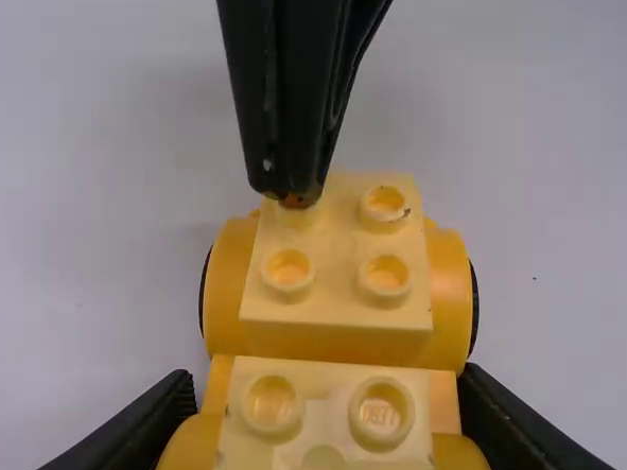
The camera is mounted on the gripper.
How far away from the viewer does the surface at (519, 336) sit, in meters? Approx. 0.114 m
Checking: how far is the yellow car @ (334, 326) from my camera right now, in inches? Approx. 2.7 in
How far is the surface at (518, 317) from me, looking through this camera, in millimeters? Approx. 117 mm
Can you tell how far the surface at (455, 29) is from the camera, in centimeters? Approx. 20.4 cm
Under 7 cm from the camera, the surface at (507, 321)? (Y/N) N
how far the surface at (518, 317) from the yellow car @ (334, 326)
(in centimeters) Approx. 7.4 cm
